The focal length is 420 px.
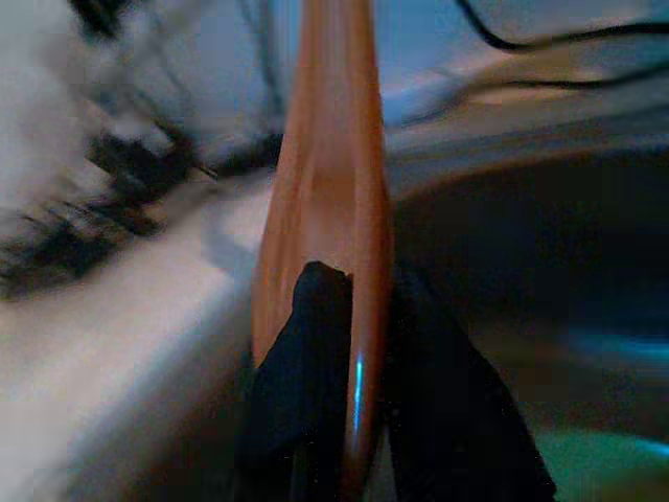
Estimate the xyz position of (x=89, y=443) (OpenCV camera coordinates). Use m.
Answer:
(-0.147, 0.118, 0.245)

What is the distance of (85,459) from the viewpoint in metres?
0.235

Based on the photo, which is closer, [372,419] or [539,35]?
[372,419]

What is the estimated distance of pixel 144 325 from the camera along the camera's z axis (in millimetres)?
322

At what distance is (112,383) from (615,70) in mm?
394

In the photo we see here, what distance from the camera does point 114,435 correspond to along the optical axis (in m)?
0.241

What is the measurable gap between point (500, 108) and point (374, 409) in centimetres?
31.3

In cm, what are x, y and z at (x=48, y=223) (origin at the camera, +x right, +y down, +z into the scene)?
(-36.9, -2.9, 52.6)

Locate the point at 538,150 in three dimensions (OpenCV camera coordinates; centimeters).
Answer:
(13.1, -6.2, 26.7)

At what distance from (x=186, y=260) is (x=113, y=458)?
0.617 feet

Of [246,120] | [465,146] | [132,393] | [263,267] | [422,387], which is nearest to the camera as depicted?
[422,387]

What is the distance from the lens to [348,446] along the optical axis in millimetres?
59

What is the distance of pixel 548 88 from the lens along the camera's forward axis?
303mm

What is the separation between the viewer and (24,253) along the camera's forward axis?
0.521m

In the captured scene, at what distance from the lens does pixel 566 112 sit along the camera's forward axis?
0.272 m

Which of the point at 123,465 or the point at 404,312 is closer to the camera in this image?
the point at 404,312

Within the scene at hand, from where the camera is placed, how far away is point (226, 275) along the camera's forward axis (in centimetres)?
32.5

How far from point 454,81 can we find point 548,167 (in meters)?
0.131

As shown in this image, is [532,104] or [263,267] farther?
[532,104]

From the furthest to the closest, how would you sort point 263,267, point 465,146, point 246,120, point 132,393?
point 246,120 > point 465,146 > point 132,393 > point 263,267

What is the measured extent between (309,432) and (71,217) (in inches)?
23.68

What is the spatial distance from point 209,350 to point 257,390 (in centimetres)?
21.6

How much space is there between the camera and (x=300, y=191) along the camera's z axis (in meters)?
0.181
